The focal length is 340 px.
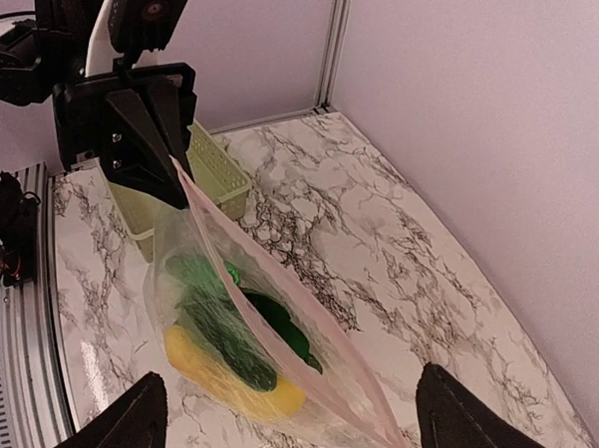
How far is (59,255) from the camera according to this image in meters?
0.492

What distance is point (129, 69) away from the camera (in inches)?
7.44

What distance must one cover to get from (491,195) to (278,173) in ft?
1.338

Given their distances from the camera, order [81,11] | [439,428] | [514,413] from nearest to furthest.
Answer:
1. [439,428]
2. [81,11]
3. [514,413]

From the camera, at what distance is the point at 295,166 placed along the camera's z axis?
69.6 centimetres

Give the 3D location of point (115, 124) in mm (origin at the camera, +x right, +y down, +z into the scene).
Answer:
(-107, -58, 174)

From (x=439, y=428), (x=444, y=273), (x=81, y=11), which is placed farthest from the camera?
(x=444, y=273)

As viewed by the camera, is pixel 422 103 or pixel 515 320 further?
pixel 422 103

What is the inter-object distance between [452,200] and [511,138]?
0.602 ft

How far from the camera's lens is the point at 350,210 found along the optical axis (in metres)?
0.639

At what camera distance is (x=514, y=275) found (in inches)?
20.96

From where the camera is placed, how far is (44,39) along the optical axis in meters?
0.198

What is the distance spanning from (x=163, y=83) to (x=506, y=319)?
2.033ft

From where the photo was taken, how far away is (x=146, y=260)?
1.667 ft

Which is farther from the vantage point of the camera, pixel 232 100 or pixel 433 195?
pixel 232 100

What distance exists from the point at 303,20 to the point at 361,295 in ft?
2.034

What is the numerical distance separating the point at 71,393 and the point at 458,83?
31.02 inches

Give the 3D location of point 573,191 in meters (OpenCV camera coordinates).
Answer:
(0.409, -0.046, 0.398)

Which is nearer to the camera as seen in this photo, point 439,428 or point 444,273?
point 439,428

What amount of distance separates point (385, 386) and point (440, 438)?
0.404 metres

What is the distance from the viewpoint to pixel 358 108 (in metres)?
0.797

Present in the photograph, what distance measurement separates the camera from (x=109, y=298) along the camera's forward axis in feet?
1.516

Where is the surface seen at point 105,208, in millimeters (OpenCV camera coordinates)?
(-361, -28, 568)
